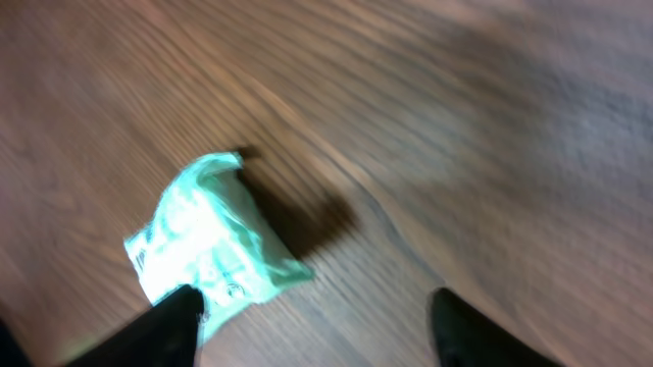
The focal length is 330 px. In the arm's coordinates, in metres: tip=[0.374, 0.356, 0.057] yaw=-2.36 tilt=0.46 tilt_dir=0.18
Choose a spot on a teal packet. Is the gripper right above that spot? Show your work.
Teal packet: pixel (207, 246)
Where the gripper would land: (374, 239)
Error right in the picture ≈ -0.060 m
Error up in the picture ≈ 0.000 m
Picture right, in the arm's axes = (cos(yaw), sin(yaw)) = (cos(-2.36), sin(-2.36)) = (-0.710, -0.704)
Picture up, in the arm's axes = (-sin(yaw), cos(yaw)) = (0.704, -0.710)
Move = error right × picture right + error up × picture up = -0.060 × (-0.710, -0.704) + 0.000 × (0.704, -0.710) = (0.043, 0.042) m
Goal = tip + move = (0.374, 0.356) + (0.043, 0.042) = (0.417, 0.398) m
Length of the move = √(0.043² + 0.042²) = 0.060 m
Lined up (within 0.02 m)? 0.060 ≥ 0.02, so no
